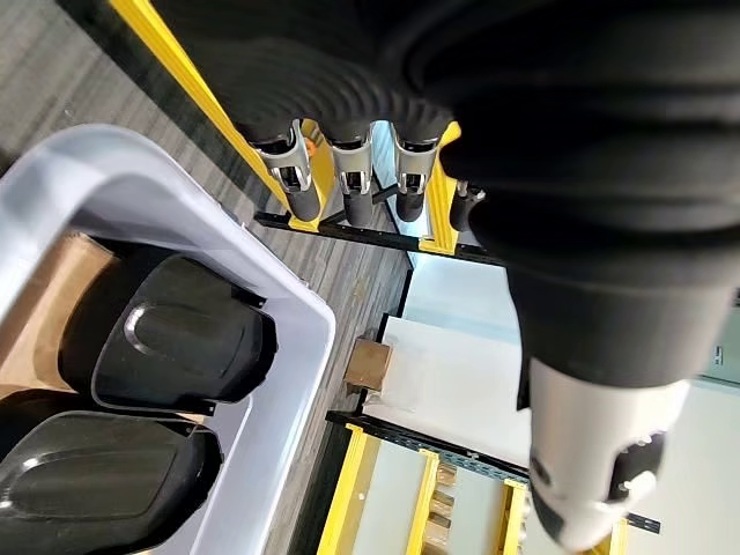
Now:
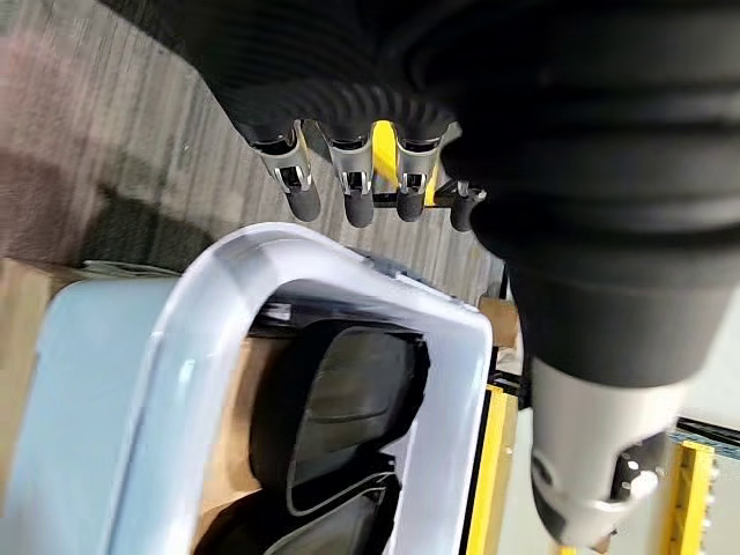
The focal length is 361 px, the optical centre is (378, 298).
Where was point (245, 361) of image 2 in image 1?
[78, 260]
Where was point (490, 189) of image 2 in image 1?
on the gripper
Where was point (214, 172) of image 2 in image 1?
hidden
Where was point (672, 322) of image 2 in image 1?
on the gripper
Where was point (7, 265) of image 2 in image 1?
out of view
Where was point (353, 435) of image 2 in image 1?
[180, 381]
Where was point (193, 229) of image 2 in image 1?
hidden
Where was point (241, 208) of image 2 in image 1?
hidden
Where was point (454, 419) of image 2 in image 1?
[292, 400]
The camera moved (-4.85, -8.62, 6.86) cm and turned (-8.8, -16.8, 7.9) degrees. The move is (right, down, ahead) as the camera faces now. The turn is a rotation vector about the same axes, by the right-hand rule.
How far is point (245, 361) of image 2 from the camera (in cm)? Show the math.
Same point in image 1: (78, 260)
Lens distortion: small
Without the rotation = (78, 260) rotated by (8.8, 16.8, -7.9) degrees = (216, 243)
Shift in y = 243 - 361 = -118 px
Pixels from centre = 243 - 298 = -55 px
Depth = (focal length * move down - pixels from centre * move ahead) / shift = (361 * (-8.62) - (-55) * 6.86) / (-118) = (-3111.82 - (-377.3)) / (-118) = -2734.52 / (-118) = 23.2 cm
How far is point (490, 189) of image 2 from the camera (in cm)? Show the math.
Same point in image 1: it moves with the camera, so can't triangulate
Depth: about 6.2 cm
